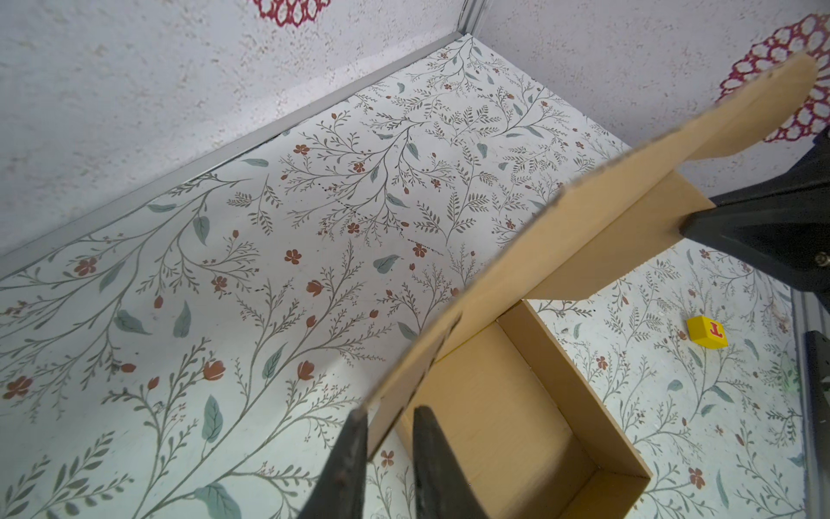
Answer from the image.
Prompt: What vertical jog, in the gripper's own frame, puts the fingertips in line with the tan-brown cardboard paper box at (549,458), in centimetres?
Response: down: 17.8 centimetres

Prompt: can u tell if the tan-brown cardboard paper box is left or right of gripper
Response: right

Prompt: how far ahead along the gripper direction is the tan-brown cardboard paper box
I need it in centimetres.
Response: approx. 9.1 centimetres

